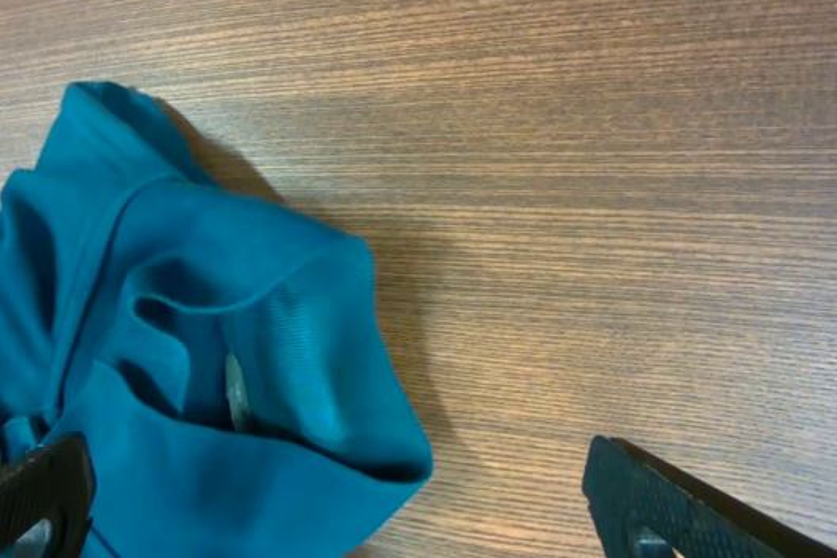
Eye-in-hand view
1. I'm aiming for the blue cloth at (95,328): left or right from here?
left
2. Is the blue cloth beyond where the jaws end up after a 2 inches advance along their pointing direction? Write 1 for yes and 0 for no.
1
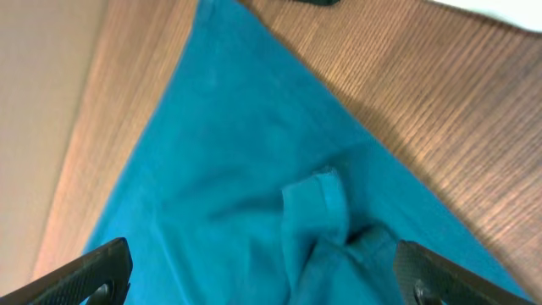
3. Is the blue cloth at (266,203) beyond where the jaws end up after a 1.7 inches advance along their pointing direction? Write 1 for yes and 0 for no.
1
